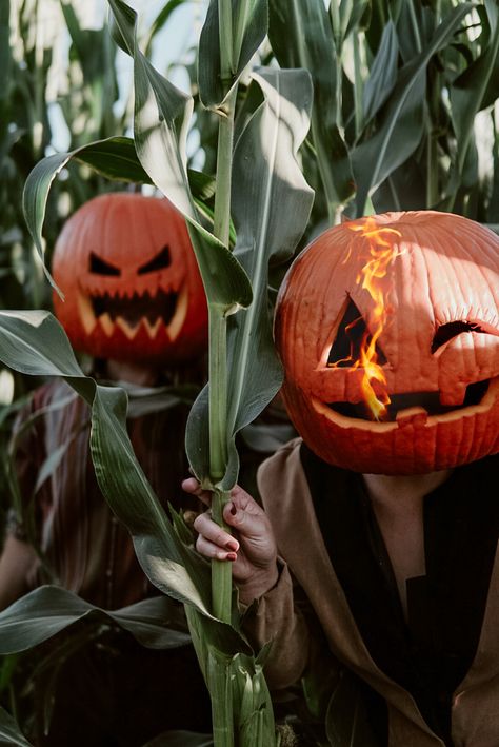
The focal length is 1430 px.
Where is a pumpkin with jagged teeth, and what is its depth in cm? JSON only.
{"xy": [131, 281], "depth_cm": 244.8}
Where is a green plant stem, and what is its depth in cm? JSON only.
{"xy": [220, 316], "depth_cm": 174.2}
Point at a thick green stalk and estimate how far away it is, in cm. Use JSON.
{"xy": [218, 453], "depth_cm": 174.7}
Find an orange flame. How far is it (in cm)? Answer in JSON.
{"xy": [376, 316], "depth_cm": 169.7}
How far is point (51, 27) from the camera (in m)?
3.197
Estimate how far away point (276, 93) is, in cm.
183.2
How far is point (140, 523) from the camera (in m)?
1.750
